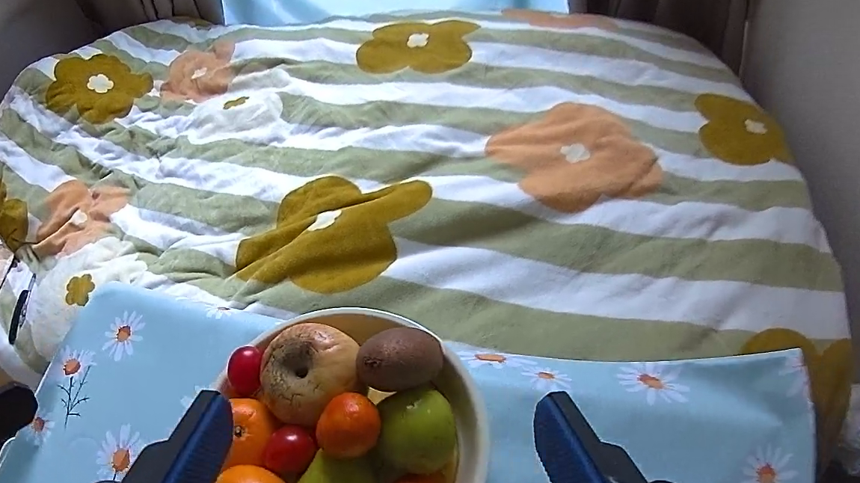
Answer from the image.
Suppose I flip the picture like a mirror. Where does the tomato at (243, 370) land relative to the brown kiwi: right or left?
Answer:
right
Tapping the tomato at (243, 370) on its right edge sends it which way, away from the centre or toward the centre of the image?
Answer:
away from the centre
